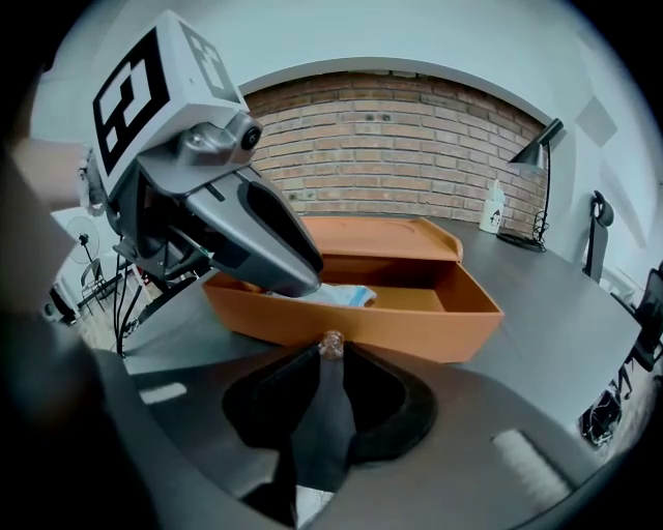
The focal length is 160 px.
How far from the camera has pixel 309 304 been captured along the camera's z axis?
0.359ft

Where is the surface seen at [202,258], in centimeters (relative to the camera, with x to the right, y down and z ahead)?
(-43.2, -2.3, 43.6)

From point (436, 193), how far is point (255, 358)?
87.8cm

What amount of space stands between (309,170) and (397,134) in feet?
1.47

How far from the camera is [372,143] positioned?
1.940ft

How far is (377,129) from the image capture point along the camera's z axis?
1.829ft

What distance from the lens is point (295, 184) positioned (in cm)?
74.2

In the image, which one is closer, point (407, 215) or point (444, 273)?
point (444, 273)

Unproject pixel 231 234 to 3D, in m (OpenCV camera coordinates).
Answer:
(-0.051, -0.016, 0.071)

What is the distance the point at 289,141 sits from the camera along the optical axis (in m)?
0.64

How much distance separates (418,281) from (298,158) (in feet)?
2.55

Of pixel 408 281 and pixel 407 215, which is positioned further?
pixel 407 215

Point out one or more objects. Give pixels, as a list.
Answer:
- white bottle (496, 208)
- black desk lamp (539, 156)

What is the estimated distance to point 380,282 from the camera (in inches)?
8.01

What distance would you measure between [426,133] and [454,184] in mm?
277

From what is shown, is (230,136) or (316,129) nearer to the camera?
(230,136)

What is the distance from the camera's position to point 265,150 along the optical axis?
676mm

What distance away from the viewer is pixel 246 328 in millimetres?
135
